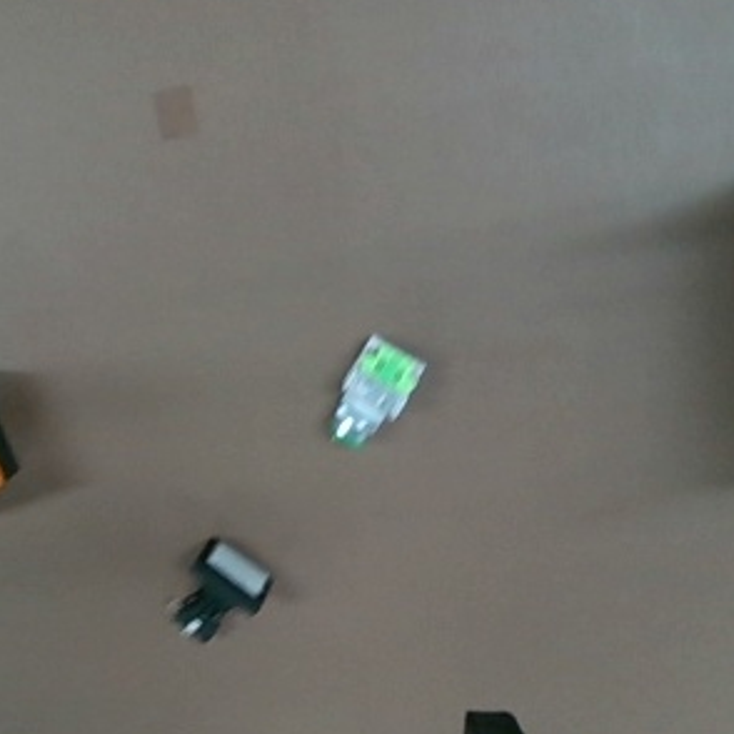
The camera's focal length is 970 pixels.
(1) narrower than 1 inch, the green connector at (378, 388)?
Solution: no
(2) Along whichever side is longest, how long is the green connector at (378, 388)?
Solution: 2.6 inches
